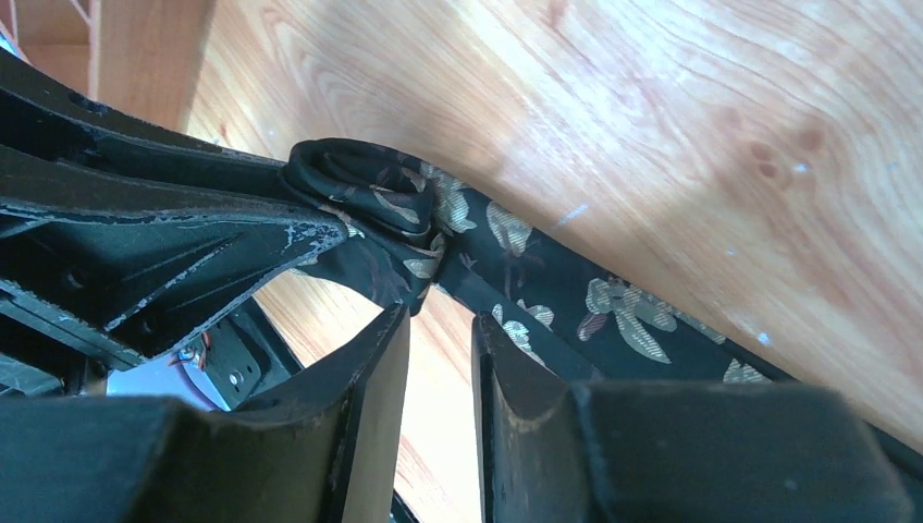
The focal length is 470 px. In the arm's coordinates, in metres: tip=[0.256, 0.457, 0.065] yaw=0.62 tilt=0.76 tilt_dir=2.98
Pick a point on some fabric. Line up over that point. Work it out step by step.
Fabric: pixel (437, 239)
Where the gripper would land: (492, 279)
Offset right in the picture ≈ -0.019 m
Offset up in the picture ≈ 0.015 m
Picture right, in the arm's axes = (cos(yaw), sin(yaw)) = (cos(0.62), sin(0.62)) = (0.814, 0.581)
Picture up, in the arm's axes = (-sin(yaw), cos(yaw)) = (-0.581, 0.814)
Move = offset right × picture right + offset up × picture up = -0.019 × (0.814, 0.581) + 0.015 × (-0.581, 0.814) = (-0.024, 0.001) m
Goal = tip + move = (0.256, 0.457) + (-0.024, 0.001) = (0.232, 0.458) m
Distance to move = √((-0.024)² + 0.001²) = 0.024 m
Lined up before the move (within 0.02 m)? 0.024 ≥ 0.02, so no
